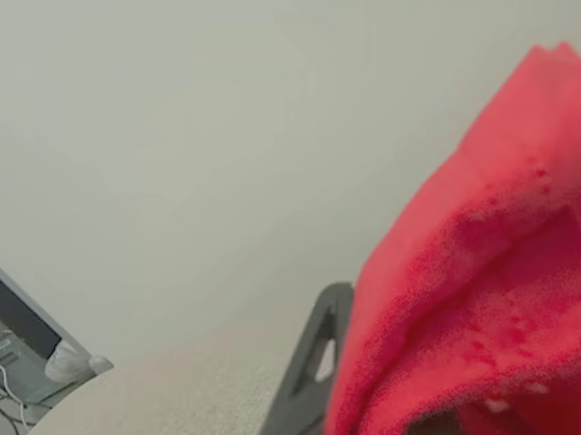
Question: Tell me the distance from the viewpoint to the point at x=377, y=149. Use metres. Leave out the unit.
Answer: 0.658

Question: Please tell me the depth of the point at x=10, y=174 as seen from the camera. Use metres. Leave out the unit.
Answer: 0.893

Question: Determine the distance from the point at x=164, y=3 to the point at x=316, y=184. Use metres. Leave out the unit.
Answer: 0.246

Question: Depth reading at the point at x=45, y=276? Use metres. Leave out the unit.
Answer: 1.005

